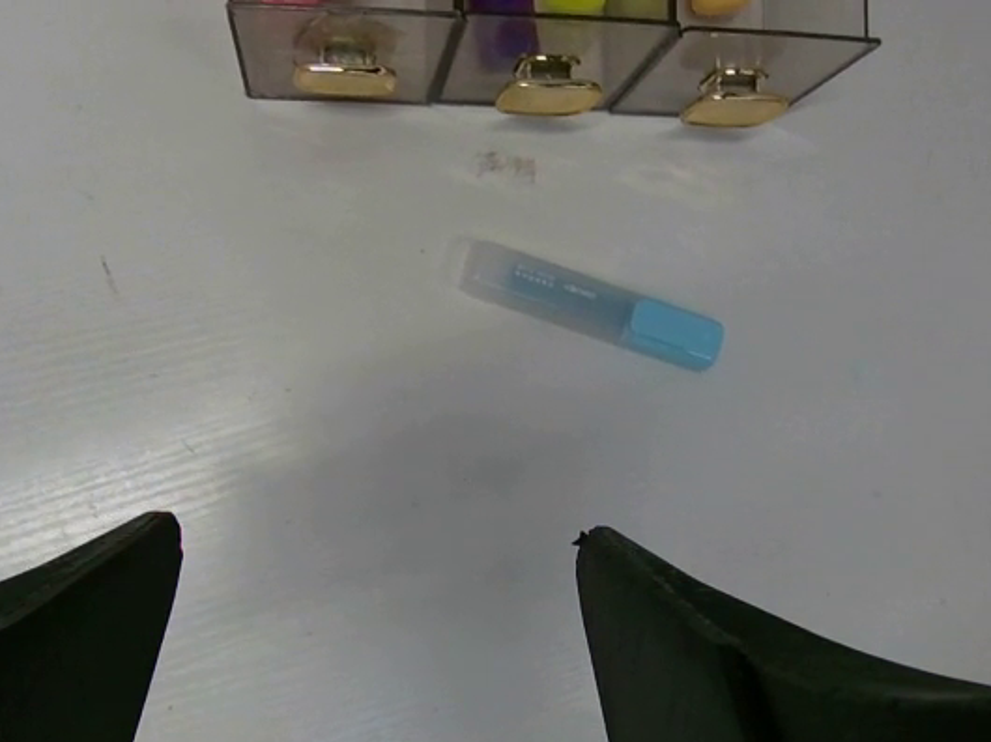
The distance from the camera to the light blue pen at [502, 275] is 31.0 centimetres.
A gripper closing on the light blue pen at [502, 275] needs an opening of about 2.3 centimetres.
